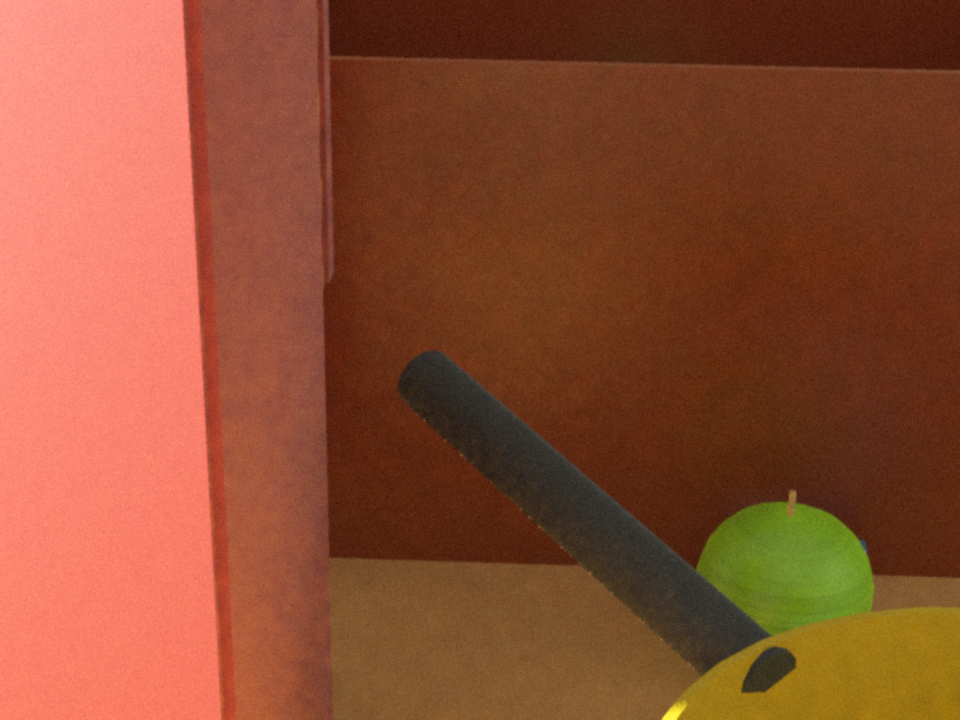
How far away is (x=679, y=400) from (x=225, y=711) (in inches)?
12.61

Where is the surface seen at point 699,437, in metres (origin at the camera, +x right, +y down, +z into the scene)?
(0.092, 0.032, 0.708)

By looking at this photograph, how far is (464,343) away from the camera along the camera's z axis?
0.696 metres

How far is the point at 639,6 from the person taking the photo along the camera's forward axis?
0.892 meters

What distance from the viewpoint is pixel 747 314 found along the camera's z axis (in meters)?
0.686

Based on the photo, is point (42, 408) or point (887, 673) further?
point (887, 673)

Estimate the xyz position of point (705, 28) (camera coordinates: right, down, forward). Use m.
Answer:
(0.120, -0.176, 0.896)

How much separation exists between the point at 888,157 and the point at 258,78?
318mm

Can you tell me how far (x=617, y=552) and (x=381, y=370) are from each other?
22.4 centimetres

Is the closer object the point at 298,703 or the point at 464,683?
the point at 298,703

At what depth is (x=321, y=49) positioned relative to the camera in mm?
586

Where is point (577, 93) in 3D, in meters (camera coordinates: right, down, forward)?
(0.038, -0.103, 0.653)

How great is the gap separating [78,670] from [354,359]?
0.966ft

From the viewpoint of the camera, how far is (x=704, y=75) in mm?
649

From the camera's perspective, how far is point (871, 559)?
728 millimetres

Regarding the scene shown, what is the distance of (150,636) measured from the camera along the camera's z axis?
1.363 ft

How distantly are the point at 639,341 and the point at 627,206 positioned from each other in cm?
5.8

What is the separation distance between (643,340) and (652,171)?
72 millimetres

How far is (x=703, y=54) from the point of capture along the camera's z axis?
0.901 m

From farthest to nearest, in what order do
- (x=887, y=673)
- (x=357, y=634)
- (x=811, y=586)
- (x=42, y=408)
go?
(x=357, y=634)
(x=811, y=586)
(x=887, y=673)
(x=42, y=408)

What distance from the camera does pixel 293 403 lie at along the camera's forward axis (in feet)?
1.626

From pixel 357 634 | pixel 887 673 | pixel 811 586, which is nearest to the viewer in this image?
pixel 887 673
